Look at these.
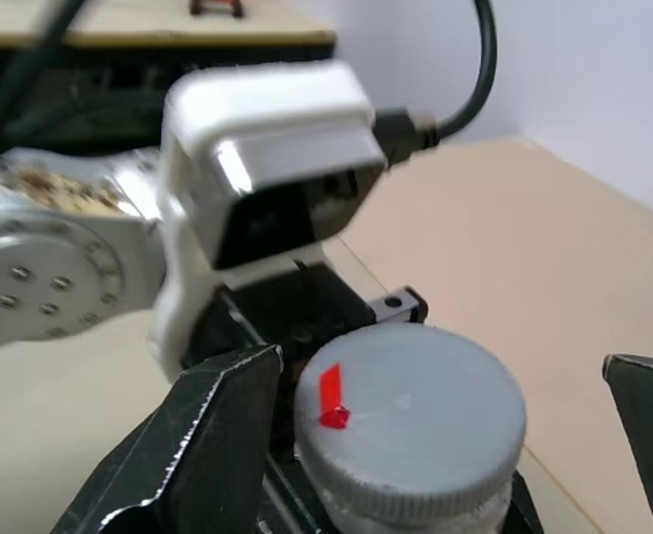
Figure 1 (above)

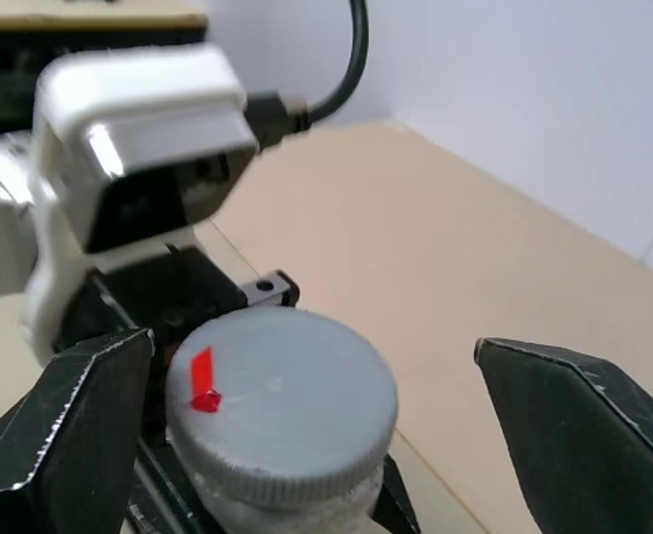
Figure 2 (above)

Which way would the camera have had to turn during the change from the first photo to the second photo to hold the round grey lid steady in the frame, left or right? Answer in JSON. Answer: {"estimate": "left"}
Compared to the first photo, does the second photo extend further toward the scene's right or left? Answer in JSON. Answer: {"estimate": "right"}
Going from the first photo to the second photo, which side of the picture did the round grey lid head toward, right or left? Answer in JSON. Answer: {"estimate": "left"}
